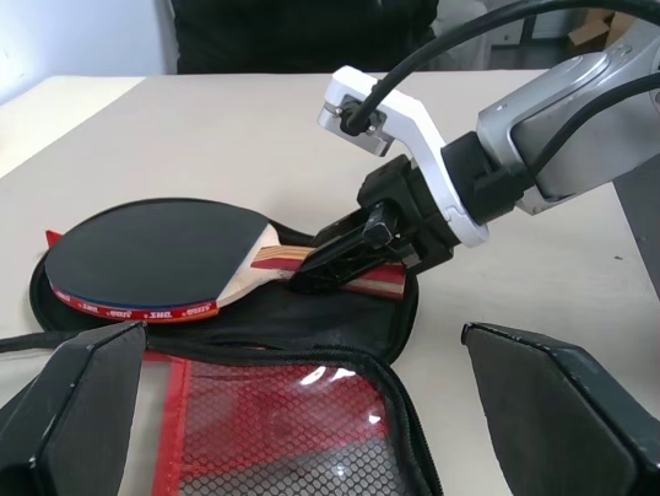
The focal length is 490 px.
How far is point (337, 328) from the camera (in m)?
0.299
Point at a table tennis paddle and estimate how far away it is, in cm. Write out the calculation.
Pixel: (203, 252)
Endpoints: (46, 261), (301, 261)
Apparent size = 301 - 46 = 255 px
Real size ≈ 18.3 cm
Distance from the camera = focal length × real size / apparent size = 490 × 18.3 / 255 = 35.2 cm
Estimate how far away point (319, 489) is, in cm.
20.5
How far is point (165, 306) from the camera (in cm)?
30.2
